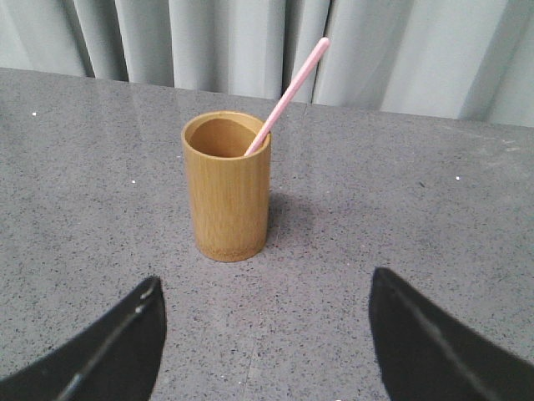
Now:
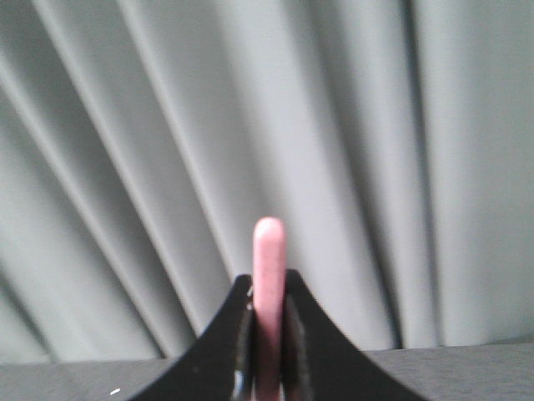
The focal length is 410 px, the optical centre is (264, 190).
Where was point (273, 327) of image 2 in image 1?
moved
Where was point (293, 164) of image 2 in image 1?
out of view
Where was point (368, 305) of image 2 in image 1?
[270, 57]
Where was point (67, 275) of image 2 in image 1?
out of view
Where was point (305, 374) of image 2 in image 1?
on the gripper
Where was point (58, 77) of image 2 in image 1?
out of view
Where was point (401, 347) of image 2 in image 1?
hidden
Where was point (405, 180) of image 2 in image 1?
out of view
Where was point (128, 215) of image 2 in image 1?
out of view
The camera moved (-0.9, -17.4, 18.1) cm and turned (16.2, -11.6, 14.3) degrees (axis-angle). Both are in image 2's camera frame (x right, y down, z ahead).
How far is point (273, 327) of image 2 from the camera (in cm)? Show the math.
Same point in image 1: it moved, so can't triangulate
Depth ≈ 9.5 cm
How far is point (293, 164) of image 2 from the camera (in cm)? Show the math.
Same point in image 1: out of view, so can't triangulate
Depth ≈ 44.7 cm
